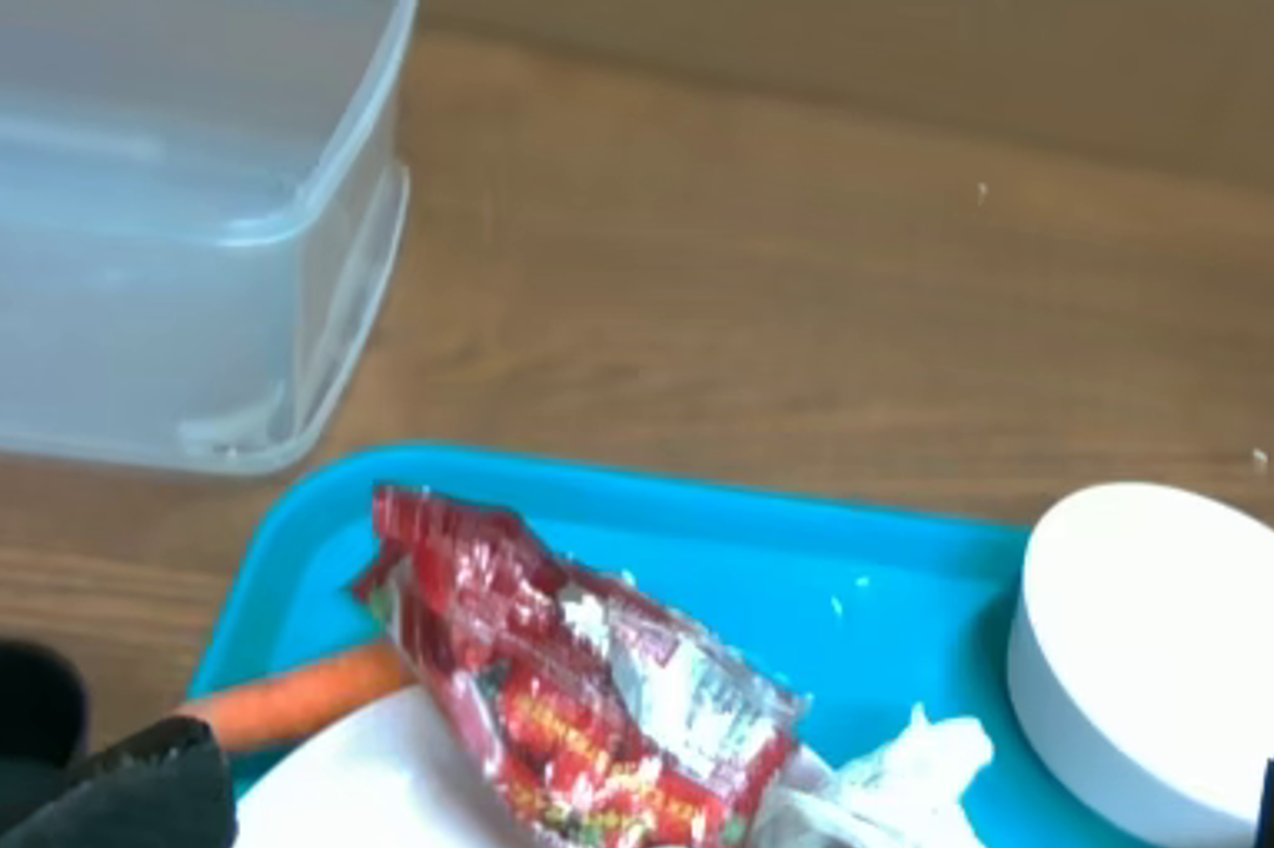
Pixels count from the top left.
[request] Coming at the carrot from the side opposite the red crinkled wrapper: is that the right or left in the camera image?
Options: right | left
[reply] left
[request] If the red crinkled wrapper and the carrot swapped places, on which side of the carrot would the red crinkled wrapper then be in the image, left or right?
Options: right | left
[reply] left
